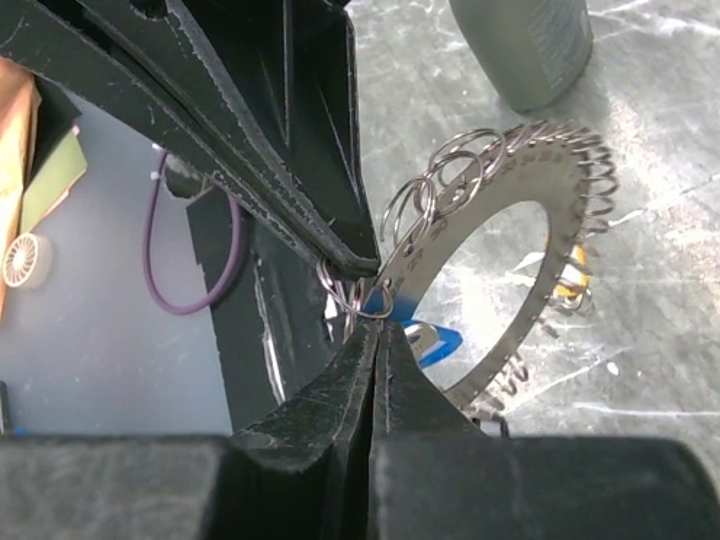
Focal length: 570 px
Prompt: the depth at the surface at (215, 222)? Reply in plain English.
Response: Approximately 0.533 m.

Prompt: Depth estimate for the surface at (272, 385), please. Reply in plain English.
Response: About 0.458 m from the camera.

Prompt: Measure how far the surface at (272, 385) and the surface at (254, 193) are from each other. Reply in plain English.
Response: Best guess: 0.336 m.

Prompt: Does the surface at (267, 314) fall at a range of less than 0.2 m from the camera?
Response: No.

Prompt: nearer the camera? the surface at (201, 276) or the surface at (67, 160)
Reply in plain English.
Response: I'd say the surface at (201, 276).

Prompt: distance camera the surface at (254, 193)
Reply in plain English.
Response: It's about 0.144 m away.

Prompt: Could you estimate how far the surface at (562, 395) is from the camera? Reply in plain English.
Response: It's 0.348 m away.

